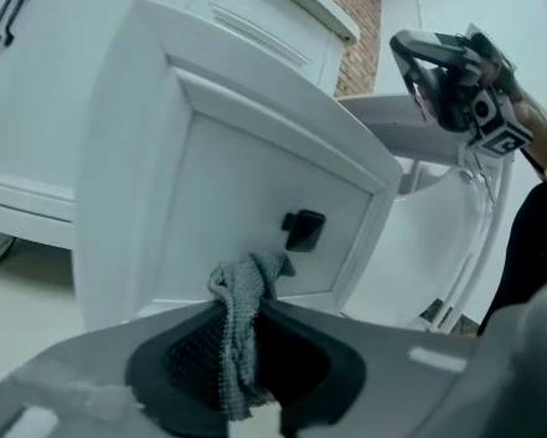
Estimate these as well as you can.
Checking: how far is the point at (182,326) from my camera right now? Measure in cm. Round it. Digits only.
7
Guess how far the point at (357,62) is from the lens. Measure in cm. Round it. Digits only.
99
What distance is the point at (89,57) from the camera at? Measure in cm. Round it. Digits only.
13
Could you check which is nearer to the camera, the point at (335,49) or the point at (222,335)?
point at (222,335)
20 cm: is the point at (404,230) farther than that from the camera? Write 1 for yes and 0 for no.
1
